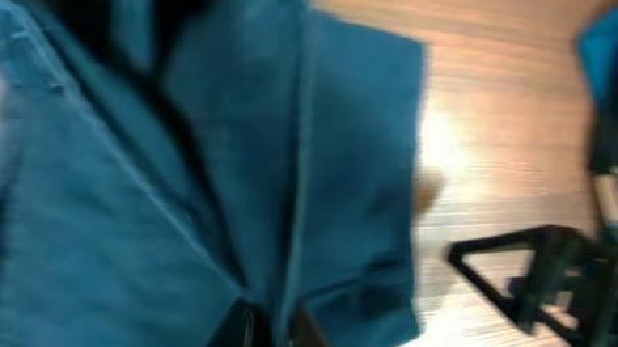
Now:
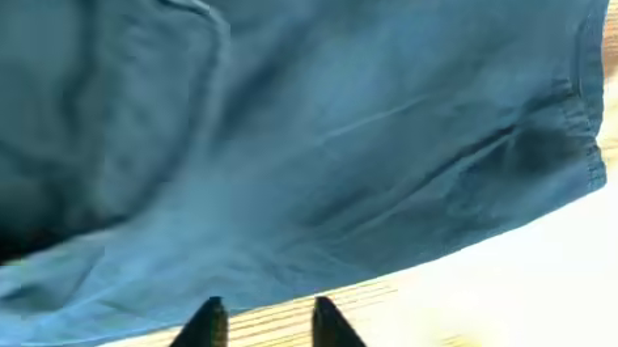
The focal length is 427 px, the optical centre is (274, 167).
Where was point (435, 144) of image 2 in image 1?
[298, 293]
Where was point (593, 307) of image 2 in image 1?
out of view
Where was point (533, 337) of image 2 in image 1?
out of view
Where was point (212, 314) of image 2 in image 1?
on the gripper
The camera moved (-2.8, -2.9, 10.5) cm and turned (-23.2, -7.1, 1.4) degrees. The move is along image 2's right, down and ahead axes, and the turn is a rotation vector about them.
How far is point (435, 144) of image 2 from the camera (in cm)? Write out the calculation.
In image 1: (298, 293)
Lens distortion: small
With the camera's turn undone = (298, 293) rotated by (23.2, 7.1, -1.4) degrees = (352, 115)
Shift in x = 352 - 435 = -83 px
Pixels from centre = 352 - 274 = 78 px
Depth = (focal length * move right - pixels from centre * move ahead) / shift = (427 * (-2.8) - 78 * 10.5) / (-83) = (-1195.6 - 819) / (-83) = -2014.6 / (-83) = 24.3 cm
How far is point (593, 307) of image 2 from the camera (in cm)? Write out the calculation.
In image 1: out of view, so can't triangulate
Depth ≈ 35.8 cm
